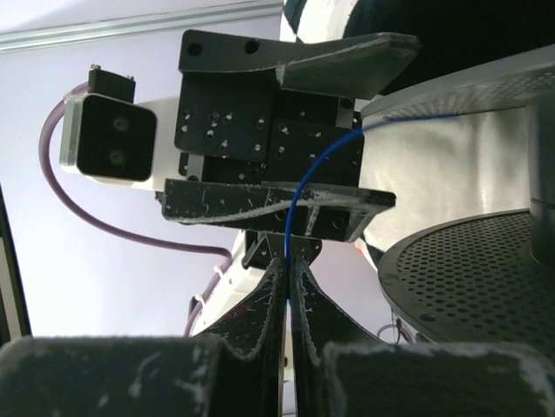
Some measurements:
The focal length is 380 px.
In this photo, does the spot at [246, 154] lie less than 500 millimeters from the point the shot was taken from?
=> Yes.
Say the depth of the spot at [490, 196]. I need it in millimetres. Digits only.
=> 254
What's the camera's distance to the spot at [22, 80] (millimetres)? Digits only.
=> 905
What's the depth to the spot at [429, 368] (millimetres)? Digits only.
=> 31
What is the distance between the camera and the spot at [375, 230] (millimetres)? Digits only.
=> 322
what is distance of the spot at [239, 40] to the camera
I need it in millimetres. Digits only.
=> 177
In three-dimensional space, how far apart are the spot at [22, 80] and the spot at [544, 43] (millimetres)? Digits only.
=> 1053
